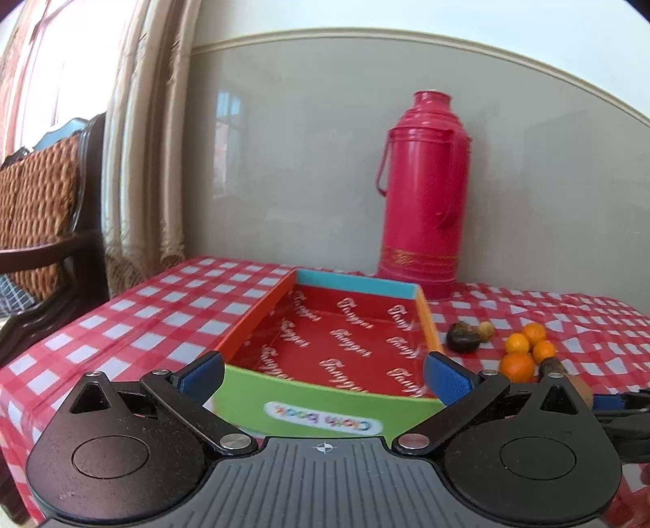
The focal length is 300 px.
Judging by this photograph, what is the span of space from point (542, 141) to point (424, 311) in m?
0.546

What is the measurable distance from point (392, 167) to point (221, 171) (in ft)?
1.293

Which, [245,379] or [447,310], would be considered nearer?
[245,379]

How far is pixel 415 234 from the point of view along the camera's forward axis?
466 millimetres

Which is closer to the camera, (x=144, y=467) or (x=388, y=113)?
(x=144, y=467)

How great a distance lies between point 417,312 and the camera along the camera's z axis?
35.4cm

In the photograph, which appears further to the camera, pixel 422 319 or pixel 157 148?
pixel 157 148

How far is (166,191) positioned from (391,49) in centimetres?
58.8

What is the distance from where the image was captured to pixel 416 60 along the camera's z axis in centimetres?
50.1

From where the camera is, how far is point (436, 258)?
46.9 centimetres

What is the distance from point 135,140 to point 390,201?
53.8cm

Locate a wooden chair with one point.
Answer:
(36, 211)

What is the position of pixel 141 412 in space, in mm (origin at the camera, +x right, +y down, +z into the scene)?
(-60, 43, 80)

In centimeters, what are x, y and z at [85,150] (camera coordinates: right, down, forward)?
(-61.1, -33.1, 54.0)

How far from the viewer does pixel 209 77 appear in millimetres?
580

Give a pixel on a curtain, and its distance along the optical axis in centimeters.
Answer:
(137, 162), 52.7 centimeters

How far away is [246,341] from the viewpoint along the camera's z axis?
0.257 meters

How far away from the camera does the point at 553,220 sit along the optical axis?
1.768 feet

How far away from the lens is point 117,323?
32.5cm
